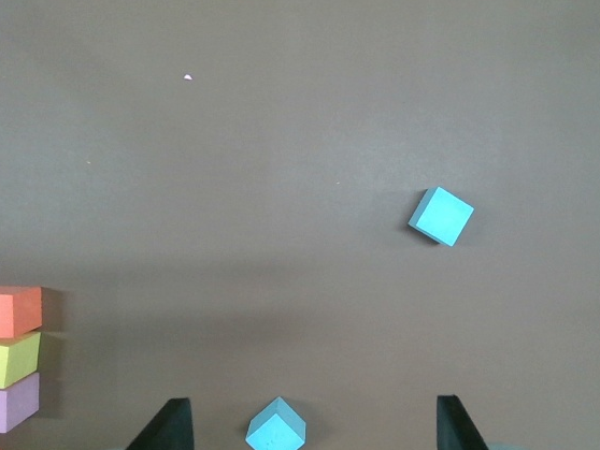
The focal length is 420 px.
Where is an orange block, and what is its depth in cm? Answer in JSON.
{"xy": [19, 304], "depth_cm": 55.7}
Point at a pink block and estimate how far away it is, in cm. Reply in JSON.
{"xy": [16, 401], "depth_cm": 57.2}
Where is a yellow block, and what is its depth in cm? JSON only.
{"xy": [16, 354], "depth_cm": 56.4}
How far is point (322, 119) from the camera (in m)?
0.596
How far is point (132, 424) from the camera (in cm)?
62.9
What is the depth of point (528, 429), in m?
0.659
